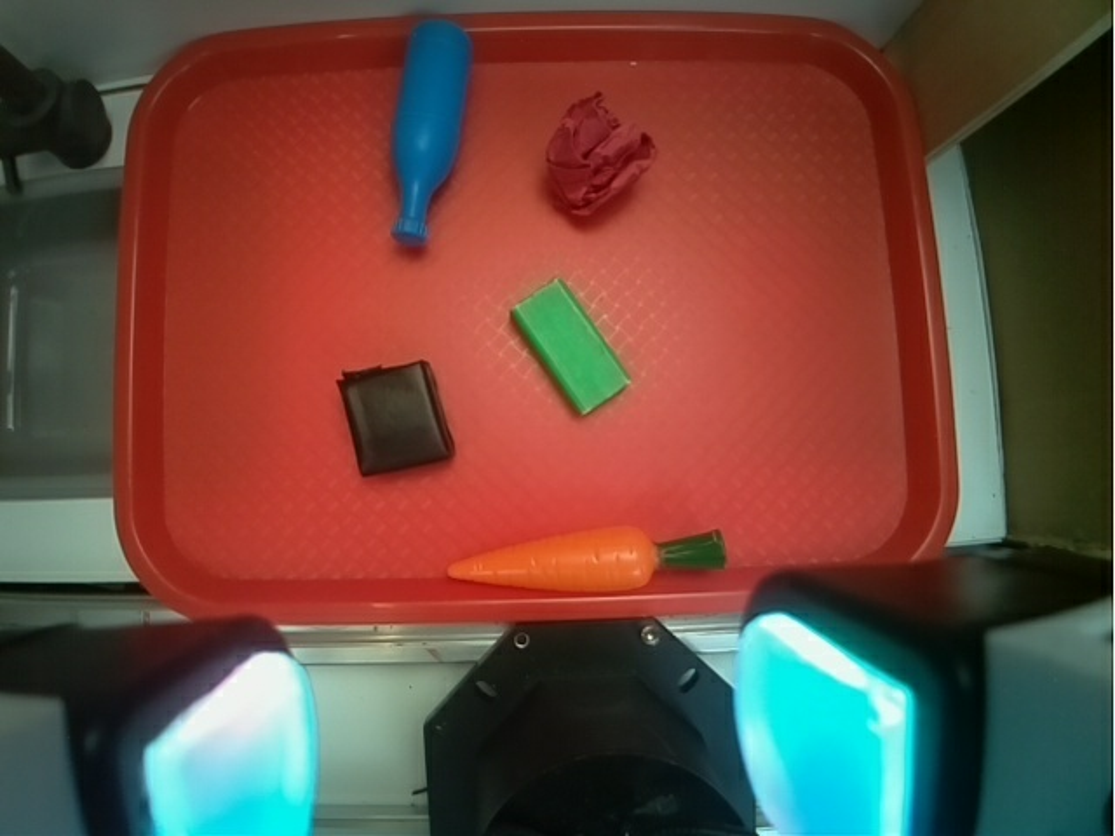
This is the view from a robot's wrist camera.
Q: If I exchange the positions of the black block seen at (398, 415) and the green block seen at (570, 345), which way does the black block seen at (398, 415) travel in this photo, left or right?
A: Right
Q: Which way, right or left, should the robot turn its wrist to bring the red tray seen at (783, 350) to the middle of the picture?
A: Right
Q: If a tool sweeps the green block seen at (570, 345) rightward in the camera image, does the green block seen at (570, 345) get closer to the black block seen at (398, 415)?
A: No
